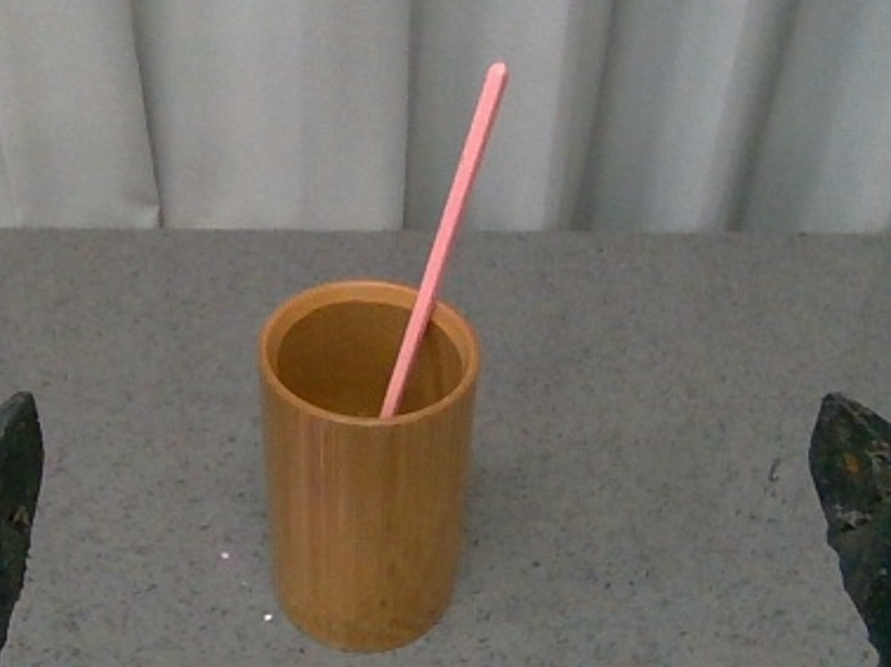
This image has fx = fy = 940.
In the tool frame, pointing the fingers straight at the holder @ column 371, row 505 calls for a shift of 0.006 metres right and 0.192 metres down.
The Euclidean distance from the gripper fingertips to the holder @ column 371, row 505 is 0.251 metres.
